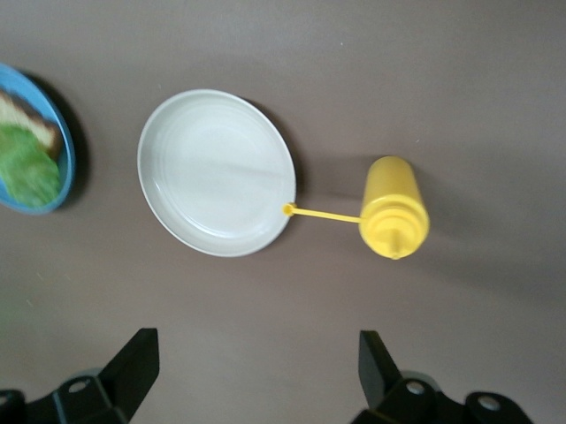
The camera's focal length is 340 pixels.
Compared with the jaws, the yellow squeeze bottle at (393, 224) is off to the right.
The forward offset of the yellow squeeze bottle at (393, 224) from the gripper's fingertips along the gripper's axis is 7.4cm.
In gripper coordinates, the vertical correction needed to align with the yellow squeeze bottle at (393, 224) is 4.4cm up.
